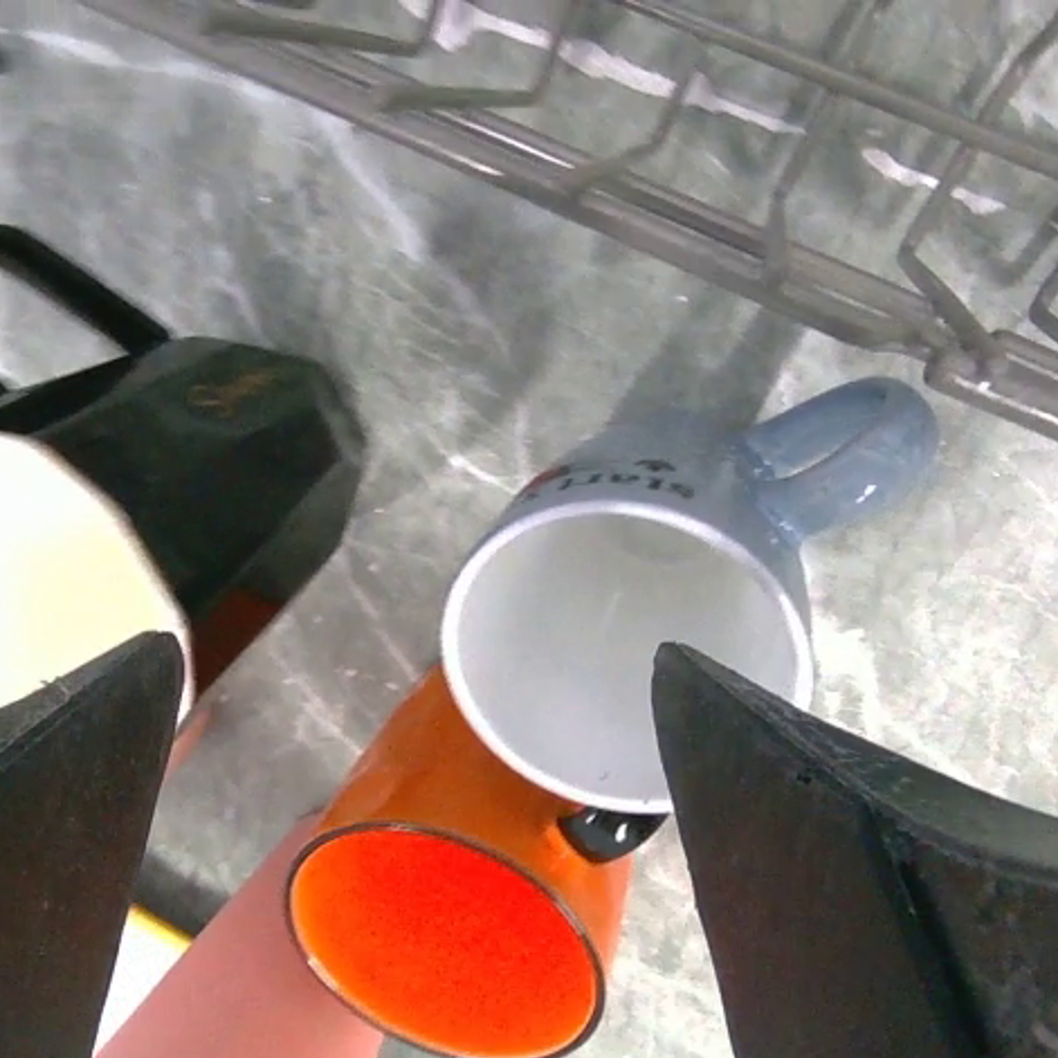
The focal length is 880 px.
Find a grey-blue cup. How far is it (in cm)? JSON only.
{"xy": [591, 605], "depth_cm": 22.7}
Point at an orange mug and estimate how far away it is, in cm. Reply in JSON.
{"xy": [457, 892], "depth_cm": 28.3}
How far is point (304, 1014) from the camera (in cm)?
26.8
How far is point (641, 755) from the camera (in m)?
0.184
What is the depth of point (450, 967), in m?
0.264
